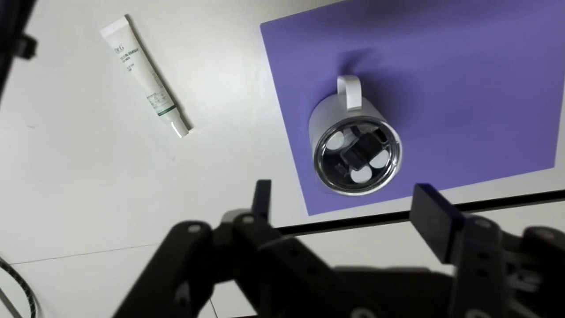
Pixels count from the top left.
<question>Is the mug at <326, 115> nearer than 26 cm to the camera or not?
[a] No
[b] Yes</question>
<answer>a</answer>
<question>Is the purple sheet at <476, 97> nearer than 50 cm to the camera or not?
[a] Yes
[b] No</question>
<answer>a</answer>
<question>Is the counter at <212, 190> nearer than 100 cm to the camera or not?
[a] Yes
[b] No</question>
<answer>a</answer>
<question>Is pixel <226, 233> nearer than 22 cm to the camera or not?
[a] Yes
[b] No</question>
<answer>a</answer>
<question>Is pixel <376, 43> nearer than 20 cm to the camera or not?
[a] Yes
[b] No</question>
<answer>b</answer>
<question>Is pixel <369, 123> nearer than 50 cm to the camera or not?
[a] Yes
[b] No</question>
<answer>a</answer>
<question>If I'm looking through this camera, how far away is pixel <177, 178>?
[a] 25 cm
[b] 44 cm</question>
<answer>b</answer>
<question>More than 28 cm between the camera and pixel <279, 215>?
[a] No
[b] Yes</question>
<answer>b</answer>
